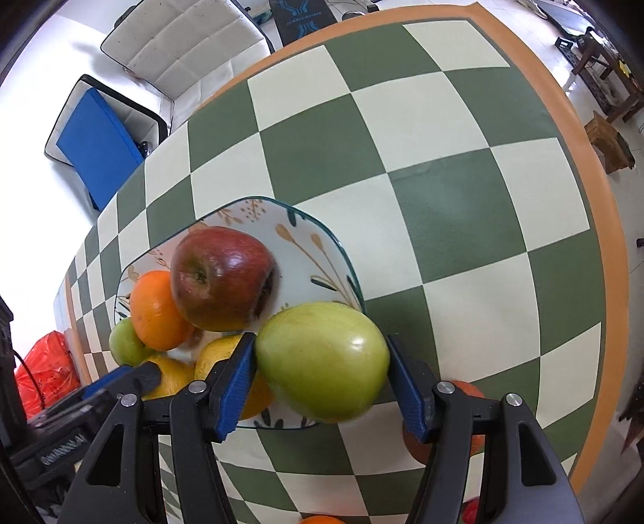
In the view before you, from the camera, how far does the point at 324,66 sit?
15.8 cm

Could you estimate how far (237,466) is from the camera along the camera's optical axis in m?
0.202

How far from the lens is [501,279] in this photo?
0.423 feet

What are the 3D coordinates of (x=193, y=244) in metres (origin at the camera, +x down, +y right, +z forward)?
(-0.016, -0.069, 0.122)

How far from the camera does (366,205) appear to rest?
0.155 metres

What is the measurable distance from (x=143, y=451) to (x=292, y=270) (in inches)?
5.22

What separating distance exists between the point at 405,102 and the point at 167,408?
0.219m

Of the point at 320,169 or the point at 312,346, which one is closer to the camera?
the point at 312,346

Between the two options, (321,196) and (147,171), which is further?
(147,171)

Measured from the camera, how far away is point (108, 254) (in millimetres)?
261

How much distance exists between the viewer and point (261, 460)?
0.624 feet

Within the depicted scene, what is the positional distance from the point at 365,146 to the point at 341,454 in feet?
0.777

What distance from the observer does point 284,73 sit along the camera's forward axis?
0.553 ft

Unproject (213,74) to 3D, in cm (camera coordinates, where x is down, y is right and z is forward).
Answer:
(-66.3, -35.6, 57.1)

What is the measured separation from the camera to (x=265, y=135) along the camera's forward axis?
175 millimetres

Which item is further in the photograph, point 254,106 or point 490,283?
point 254,106

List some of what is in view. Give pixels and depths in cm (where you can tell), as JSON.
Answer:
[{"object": "white chair", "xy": [182, 44]}, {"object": "red bag", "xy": [48, 371]}, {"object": "green fruit", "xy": [322, 359], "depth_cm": 8.4}]

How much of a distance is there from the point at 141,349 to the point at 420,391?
22.3 centimetres
